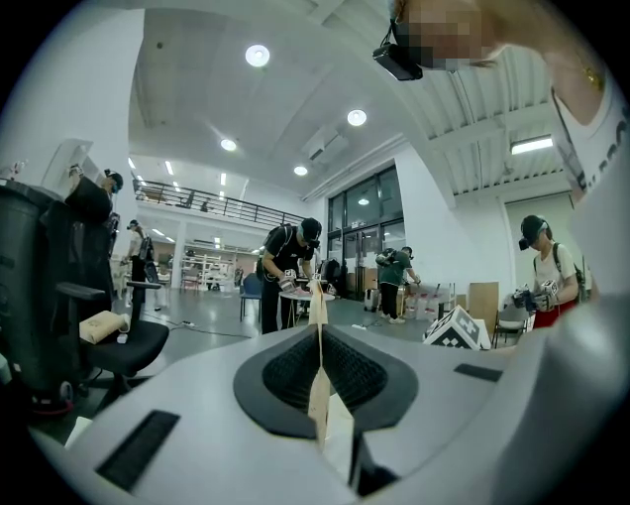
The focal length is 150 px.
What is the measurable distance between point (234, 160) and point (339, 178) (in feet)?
14.19

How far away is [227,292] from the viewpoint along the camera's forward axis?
4.77 m

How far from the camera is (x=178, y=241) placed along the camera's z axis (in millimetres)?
3878

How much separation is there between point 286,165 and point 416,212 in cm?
534.0

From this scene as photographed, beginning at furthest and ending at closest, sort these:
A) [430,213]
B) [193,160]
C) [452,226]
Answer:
[193,160], [430,213], [452,226]

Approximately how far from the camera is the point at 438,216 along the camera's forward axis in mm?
2756

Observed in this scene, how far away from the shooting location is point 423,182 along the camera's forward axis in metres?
3.02

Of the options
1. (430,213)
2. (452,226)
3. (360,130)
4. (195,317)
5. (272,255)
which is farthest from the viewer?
(360,130)

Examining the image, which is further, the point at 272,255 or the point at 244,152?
the point at 244,152

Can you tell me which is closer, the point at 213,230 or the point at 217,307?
the point at 217,307

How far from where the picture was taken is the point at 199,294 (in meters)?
3.72

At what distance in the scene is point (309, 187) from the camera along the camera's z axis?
6.87 meters

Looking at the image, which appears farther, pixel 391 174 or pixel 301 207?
pixel 301 207

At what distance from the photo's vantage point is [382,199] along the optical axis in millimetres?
4419

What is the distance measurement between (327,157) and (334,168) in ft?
2.96

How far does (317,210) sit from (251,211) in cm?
285.7

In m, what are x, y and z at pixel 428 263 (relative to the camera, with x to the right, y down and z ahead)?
(2.528, 0.252, 2.856)

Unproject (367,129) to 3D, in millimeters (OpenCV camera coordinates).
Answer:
(1637, -3804, 3678)

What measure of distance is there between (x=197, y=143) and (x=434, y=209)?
7872 mm

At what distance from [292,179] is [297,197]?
3.045 ft

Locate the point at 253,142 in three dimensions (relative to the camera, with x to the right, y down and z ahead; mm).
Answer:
(-2342, -4145, 4622)

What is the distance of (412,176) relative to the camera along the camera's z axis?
10.638 ft

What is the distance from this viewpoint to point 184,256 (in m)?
4.00
